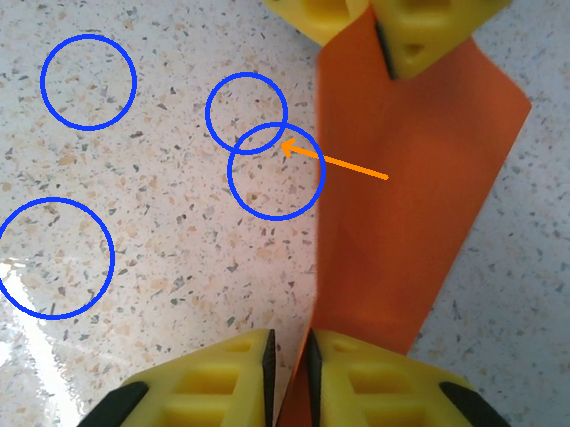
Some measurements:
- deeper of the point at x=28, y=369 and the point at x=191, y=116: the point at x=191, y=116
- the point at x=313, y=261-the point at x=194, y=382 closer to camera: the point at x=194, y=382
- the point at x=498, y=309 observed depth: 12 centimeters
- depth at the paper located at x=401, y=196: 12 centimeters
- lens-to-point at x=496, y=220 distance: 13 centimeters
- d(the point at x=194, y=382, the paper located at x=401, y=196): 9 centimeters
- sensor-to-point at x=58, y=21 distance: 13 centimeters
